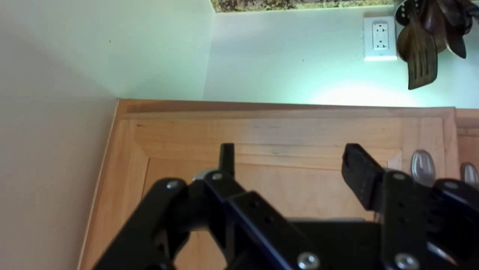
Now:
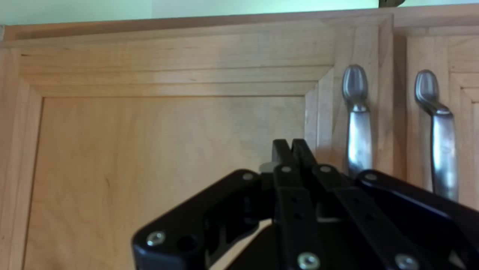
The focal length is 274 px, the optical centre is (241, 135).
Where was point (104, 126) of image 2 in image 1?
hidden
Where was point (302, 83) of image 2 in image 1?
hidden
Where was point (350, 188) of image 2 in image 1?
on the gripper
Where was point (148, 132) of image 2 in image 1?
hidden
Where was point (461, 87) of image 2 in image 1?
out of view
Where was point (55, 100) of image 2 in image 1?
[160, 162]
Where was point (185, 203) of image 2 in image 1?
on the gripper
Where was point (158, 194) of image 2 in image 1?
hidden
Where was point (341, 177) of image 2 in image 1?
on the gripper
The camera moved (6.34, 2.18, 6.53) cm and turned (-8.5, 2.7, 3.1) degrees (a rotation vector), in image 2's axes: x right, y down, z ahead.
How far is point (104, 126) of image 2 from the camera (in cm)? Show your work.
Same point in image 1: hidden, so can't triangulate
Depth by eye ≈ 24.4 cm
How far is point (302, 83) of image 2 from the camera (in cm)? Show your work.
Same point in image 1: hidden, so can't triangulate
Depth by eye ≈ 21.0 cm
